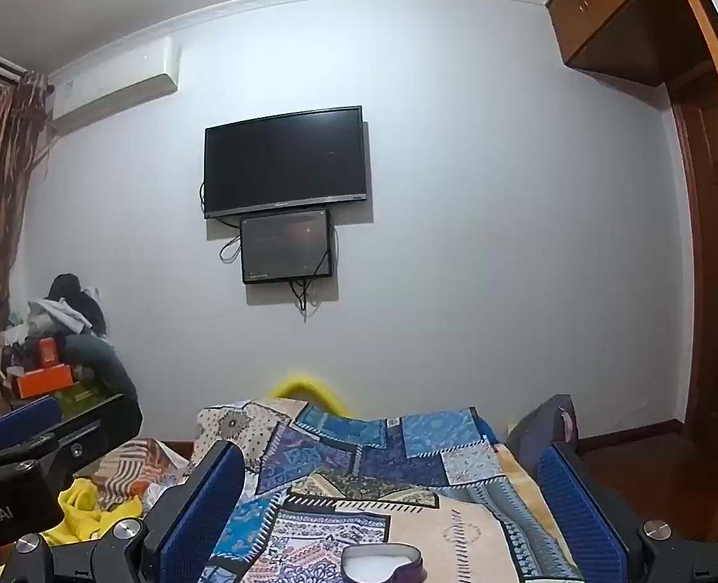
### What's the z-distance of the spot at pixel (335, 365) from the camera?
171 cm.

### What's the z-distance of the spot at pixel (313, 337) from the camera?
172 cm.

### What's the z-distance of the spot at pixel (508, 549) from the camera?
40 cm.

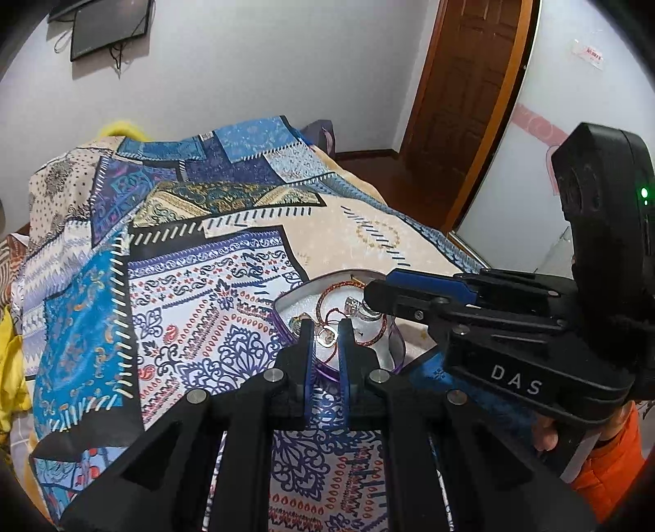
### What's the z-distance of the spot at pixel (289, 455) from the camera?
12 cm.

### What's the z-distance of the spot at pixel (180, 313) from the camera?
18 cm.

### What's the z-distance of the spot at pixel (425, 93) from the camera?
152 cm.

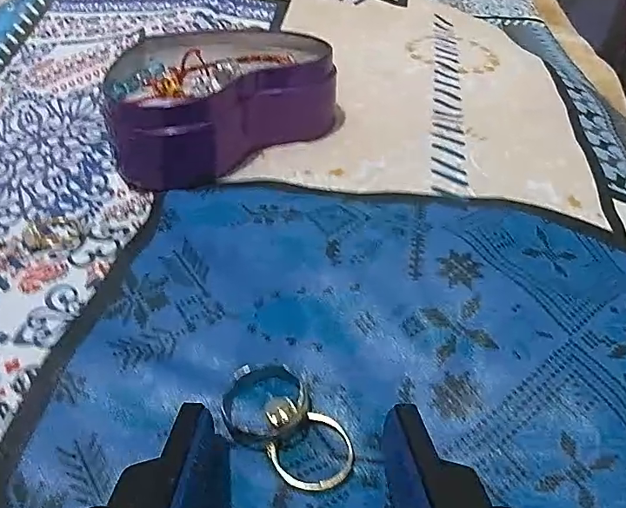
### What's the z-distance of the spot at pixel (13, 15) from the camera?
31 cm.

### What's the z-distance of the spot at pixel (554, 5) from the camera?
56 cm.

### What's the z-distance of the spot at pixel (118, 434) from the camera?
12 cm.

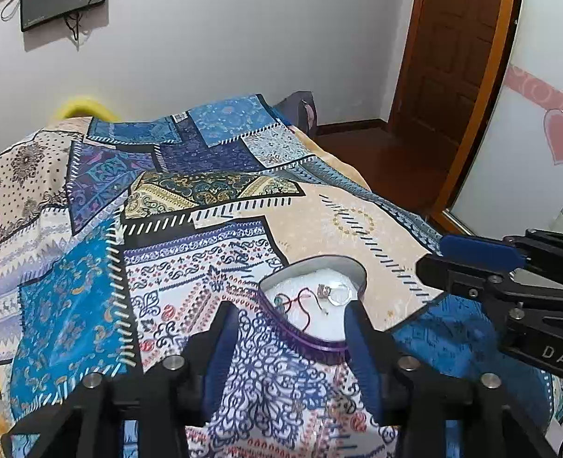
### What's the z-distance of the spot at pixel (322, 156) from the camera?
65 cm.

### What's the z-distance of the spot at pixel (391, 129) from the camera?
202 cm.

### What's the z-distance of the spot at pixel (324, 451) from the camera?
16 cm.

